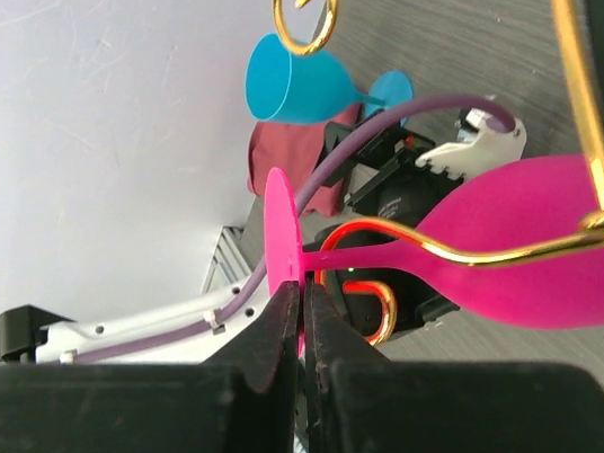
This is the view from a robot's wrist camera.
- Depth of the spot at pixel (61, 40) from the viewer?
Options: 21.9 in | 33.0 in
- 21.9 in
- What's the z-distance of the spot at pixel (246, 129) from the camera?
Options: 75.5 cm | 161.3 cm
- 75.5 cm
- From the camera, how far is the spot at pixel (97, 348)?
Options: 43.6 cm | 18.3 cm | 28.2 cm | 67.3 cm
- 28.2 cm
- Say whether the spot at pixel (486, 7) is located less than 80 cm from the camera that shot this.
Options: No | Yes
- Yes
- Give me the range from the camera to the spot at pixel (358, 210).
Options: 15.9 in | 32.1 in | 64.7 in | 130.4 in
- 15.9 in
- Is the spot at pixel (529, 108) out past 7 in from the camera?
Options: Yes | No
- Yes
